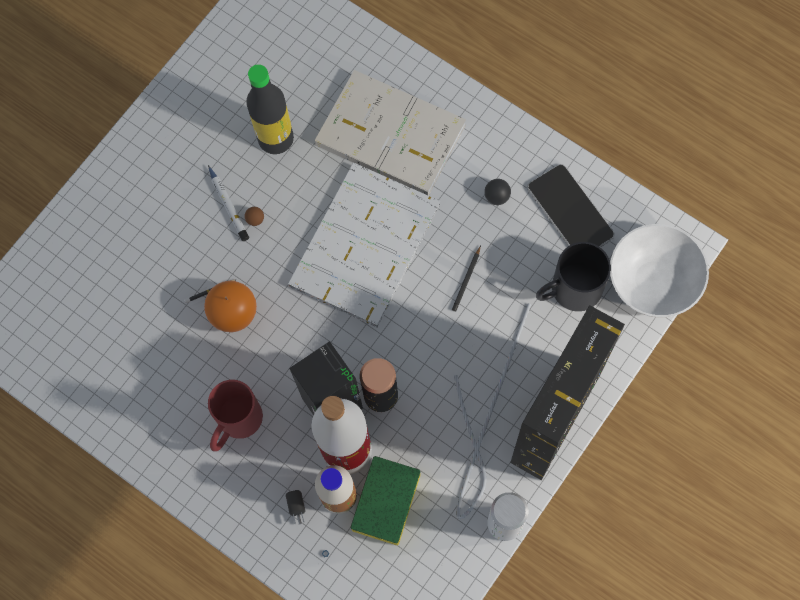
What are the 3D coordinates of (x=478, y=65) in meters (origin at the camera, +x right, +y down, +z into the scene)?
(0.188, -0.562, 3.198)

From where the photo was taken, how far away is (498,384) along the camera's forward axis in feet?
6.781

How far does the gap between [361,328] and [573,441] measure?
0.374 meters

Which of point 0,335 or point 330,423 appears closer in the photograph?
point 330,423

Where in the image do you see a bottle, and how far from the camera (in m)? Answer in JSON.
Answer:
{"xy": [342, 434], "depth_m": 1.828}

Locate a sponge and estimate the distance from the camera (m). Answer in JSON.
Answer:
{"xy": [385, 500], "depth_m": 1.990}

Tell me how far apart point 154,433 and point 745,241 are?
1567 mm

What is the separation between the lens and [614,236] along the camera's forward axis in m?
2.131

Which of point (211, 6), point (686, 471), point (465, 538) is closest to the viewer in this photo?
point (465, 538)

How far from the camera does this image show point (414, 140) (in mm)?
2173

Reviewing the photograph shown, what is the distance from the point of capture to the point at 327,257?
212.3 cm

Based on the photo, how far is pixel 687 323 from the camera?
117.90 inches

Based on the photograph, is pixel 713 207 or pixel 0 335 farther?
pixel 713 207

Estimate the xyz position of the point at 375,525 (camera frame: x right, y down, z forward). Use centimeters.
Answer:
(-3.6, 33.4, 197.9)

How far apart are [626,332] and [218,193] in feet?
2.267

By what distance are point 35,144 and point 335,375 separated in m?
1.574

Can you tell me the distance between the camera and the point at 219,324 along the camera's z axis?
2.055 metres

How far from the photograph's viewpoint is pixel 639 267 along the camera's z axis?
2.117m

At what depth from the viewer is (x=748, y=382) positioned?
2951 millimetres
